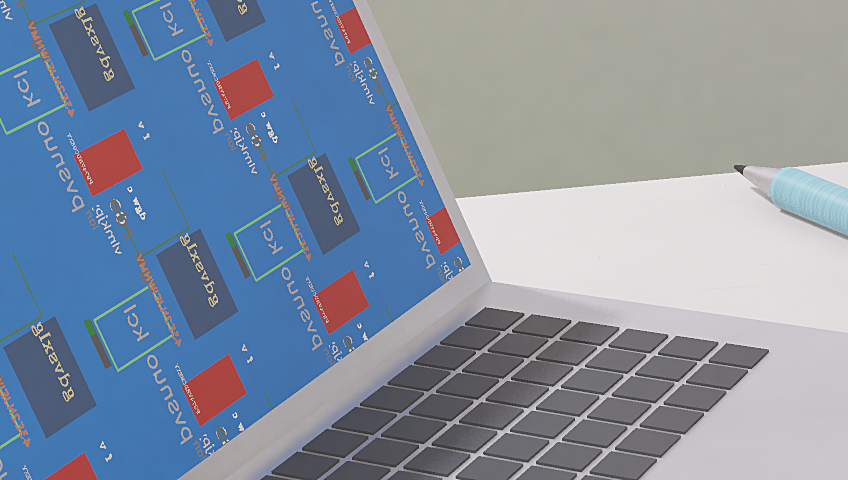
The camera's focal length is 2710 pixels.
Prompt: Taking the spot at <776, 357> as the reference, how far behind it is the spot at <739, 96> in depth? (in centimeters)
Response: 251.5

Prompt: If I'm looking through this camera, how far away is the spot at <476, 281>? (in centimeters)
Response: 101.1

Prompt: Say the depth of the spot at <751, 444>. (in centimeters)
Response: 87.0

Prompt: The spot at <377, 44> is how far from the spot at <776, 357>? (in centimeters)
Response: 19.1

